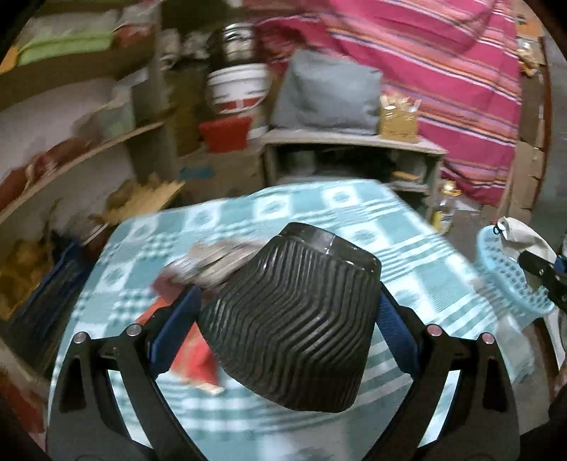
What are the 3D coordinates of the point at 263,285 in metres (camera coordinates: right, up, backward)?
(-0.009, -0.025, -0.091)

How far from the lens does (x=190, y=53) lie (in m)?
0.80

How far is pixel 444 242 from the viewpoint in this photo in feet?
1.07

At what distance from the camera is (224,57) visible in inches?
29.29

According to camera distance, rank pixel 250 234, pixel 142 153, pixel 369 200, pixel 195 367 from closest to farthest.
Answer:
1. pixel 195 367
2. pixel 250 234
3. pixel 369 200
4. pixel 142 153

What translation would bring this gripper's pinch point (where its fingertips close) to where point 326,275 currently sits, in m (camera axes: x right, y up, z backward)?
(0.019, 0.014, 0.039)

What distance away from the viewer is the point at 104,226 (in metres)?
0.47

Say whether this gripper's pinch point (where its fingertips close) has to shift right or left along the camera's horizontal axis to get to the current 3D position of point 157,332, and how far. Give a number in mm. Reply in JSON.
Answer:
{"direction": "left", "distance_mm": 48}

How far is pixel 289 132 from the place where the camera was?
2.886ft

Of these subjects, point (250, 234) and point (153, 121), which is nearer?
point (250, 234)

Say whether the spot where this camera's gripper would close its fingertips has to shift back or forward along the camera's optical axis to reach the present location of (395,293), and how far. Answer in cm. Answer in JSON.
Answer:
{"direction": "forward", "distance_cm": 13.0}

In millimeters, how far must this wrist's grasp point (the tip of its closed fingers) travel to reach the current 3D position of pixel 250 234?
277

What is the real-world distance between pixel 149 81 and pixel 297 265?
2.917ft

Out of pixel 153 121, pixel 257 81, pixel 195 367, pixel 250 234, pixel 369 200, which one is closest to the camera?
pixel 195 367

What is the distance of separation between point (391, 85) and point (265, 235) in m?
1.03

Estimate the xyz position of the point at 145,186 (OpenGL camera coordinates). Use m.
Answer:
(-0.601, 0.171, -0.805)

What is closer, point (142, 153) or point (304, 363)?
point (304, 363)

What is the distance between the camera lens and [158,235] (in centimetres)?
41.6

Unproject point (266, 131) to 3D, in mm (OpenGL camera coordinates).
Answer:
(-84, 467, -1018)

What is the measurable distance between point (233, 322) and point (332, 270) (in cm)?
4.8

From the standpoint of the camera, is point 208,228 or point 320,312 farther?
point 208,228

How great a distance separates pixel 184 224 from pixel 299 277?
16.46 inches

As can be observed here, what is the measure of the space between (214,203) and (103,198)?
57.3 centimetres

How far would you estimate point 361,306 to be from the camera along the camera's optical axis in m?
0.09

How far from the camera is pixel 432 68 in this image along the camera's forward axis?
28.70 inches

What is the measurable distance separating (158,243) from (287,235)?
0.39 meters

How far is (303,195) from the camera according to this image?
50.6 centimetres
